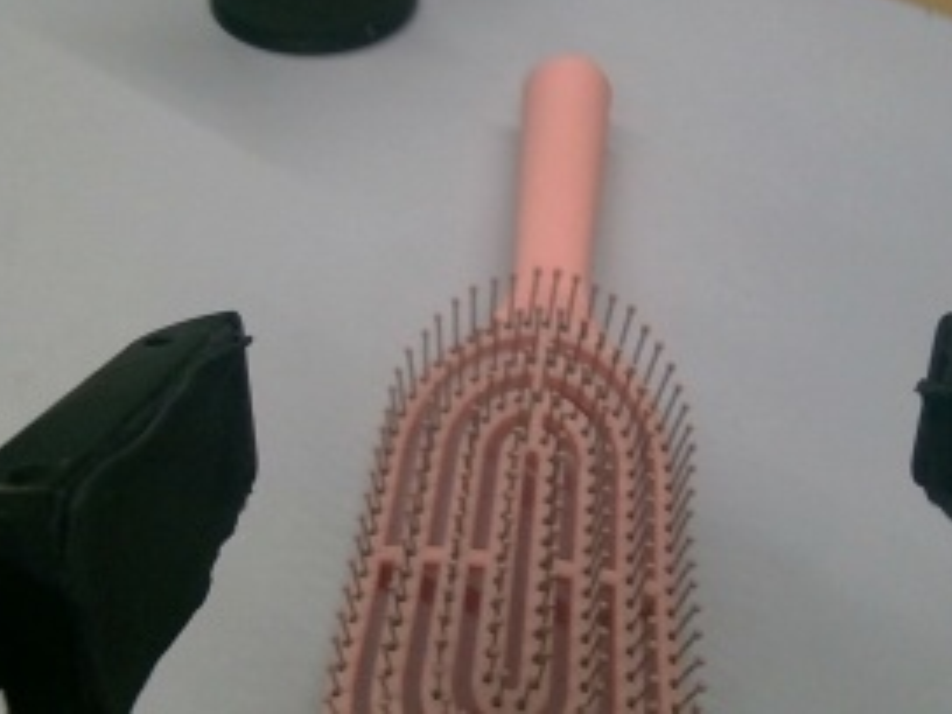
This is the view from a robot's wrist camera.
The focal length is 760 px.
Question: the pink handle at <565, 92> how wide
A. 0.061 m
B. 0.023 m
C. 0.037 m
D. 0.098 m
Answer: B. 0.023 m

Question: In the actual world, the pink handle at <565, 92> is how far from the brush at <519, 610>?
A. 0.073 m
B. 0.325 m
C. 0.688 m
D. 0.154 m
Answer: D. 0.154 m

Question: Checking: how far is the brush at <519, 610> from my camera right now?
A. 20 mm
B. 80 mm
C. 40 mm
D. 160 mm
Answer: D. 160 mm

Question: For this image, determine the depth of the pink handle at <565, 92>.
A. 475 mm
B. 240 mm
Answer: B. 240 mm

